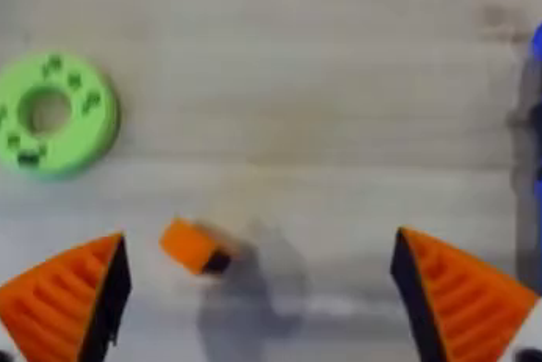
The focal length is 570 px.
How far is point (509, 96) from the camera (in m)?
0.380
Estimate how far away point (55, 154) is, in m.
0.376
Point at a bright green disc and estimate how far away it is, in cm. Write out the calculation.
Position in the image: (49, 155)
Edge pixels: (50, 54), (50, 176)
Size in pixels = 176 - 54 = 122 px
Physical size ≈ 8.5 cm
Distance from the camera = focal length * physical size / size in pixels = 570 * 8.5 / 122 = 39.7 cm
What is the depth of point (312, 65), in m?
0.395
